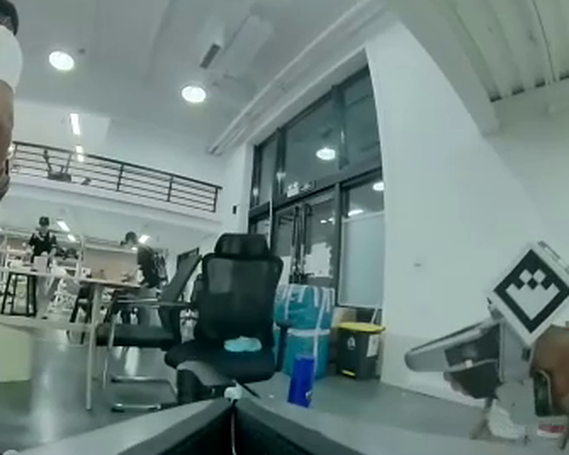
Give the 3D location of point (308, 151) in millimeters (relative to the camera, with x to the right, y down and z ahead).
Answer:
(440, -1353, 4688)

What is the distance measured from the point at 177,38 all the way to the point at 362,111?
342.1cm

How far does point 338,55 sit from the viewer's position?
150.59 inches

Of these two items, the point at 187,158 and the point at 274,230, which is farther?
the point at 187,158

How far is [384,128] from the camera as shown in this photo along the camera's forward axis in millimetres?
3043

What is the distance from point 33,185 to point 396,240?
19.643 feet

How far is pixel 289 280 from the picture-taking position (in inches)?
165.23

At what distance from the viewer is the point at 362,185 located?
360.9cm

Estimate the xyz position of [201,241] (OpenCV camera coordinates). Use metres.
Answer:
(-2.145, 0.342, 6.419)

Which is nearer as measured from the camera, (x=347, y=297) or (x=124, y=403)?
(x=124, y=403)

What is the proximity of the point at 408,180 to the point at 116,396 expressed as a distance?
319.0 cm

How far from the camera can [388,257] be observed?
2685mm

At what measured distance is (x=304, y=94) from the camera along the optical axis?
14.409ft

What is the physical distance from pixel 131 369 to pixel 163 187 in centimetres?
452.8

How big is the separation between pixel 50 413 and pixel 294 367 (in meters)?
1.439

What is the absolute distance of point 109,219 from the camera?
473.0 centimetres

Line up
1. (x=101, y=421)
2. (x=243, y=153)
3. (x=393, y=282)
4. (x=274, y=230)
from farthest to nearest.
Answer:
(x=243, y=153)
(x=274, y=230)
(x=393, y=282)
(x=101, y=421)

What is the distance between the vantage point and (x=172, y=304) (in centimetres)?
116.6

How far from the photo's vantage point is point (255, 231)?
5.428 meters

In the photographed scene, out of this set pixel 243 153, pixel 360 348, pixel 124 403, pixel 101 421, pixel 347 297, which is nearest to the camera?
pixel 101 421

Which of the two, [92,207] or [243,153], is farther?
[243,153]

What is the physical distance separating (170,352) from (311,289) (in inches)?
59.87

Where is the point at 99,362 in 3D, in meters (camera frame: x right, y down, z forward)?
(-1.551, 1.124, 1.608)
